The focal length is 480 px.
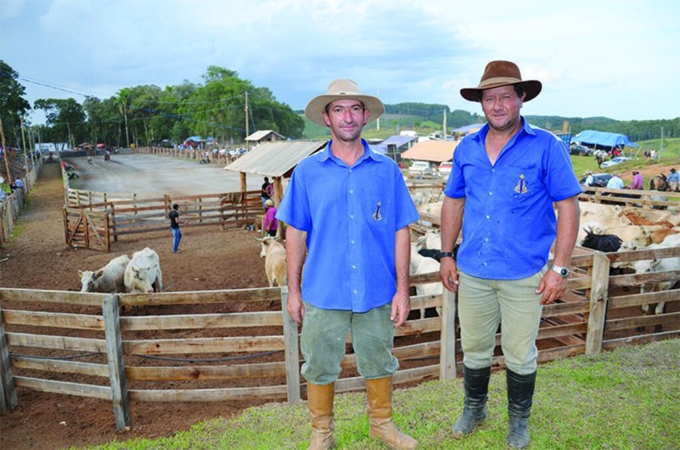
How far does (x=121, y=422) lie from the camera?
15.2ft

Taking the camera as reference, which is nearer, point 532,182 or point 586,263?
point 532,182

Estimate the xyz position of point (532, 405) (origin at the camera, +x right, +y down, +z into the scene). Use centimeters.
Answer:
(147, 137, 365)

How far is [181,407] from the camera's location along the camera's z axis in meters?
5.42

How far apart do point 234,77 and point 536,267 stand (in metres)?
82.8

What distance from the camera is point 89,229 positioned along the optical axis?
48.2 ft

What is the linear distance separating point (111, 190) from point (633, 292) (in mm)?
30796

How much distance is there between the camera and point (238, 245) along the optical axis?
15133 millimetres

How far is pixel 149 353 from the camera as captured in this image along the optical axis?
4.60m

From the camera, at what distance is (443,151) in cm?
4662

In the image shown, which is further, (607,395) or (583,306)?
(583,306)

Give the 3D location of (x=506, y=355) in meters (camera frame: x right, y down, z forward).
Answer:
(1.07, 0.84, 3.09)

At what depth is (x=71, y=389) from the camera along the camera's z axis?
15.8ft

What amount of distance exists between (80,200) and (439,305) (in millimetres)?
22257

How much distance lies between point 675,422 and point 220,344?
3.74 m

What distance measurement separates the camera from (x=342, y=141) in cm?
291

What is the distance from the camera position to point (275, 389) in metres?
4.64

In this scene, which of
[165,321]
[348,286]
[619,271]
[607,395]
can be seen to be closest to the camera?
[348,286]

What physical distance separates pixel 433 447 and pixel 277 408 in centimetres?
157

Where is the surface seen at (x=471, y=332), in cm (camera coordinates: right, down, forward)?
(85, 70, 313)

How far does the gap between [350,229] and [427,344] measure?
2.49 meters

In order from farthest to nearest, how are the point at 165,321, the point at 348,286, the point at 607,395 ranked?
1. the point at 165,321
2. the point at 607,395
3. the point at 348,286

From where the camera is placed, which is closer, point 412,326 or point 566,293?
point 412,326
